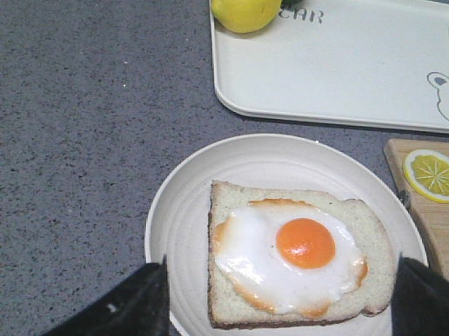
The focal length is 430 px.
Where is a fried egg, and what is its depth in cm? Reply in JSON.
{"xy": [291, 251], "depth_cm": 28.9}
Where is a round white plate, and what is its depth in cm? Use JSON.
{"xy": [187, 225], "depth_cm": 30.8}
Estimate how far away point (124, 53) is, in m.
0.411
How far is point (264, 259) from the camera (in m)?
0.281
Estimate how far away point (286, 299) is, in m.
0.271
